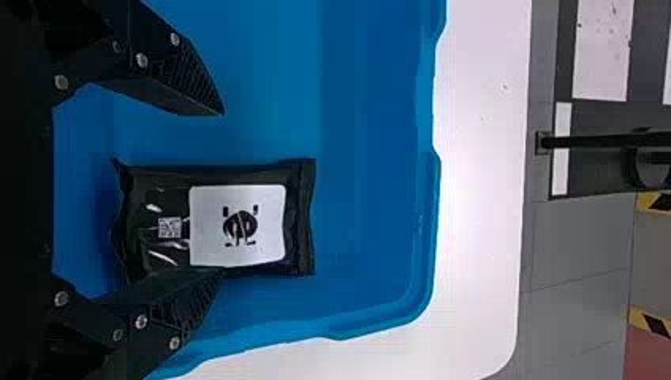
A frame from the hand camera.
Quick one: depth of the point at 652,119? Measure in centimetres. ~180.7 cm
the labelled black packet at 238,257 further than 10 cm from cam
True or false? True
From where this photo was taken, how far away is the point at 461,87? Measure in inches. ~13.1 in
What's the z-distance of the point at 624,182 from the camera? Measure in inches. ~69.7 in
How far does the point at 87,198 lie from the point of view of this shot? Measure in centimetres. ~21.6 cm
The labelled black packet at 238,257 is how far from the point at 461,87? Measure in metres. ~0.256 m
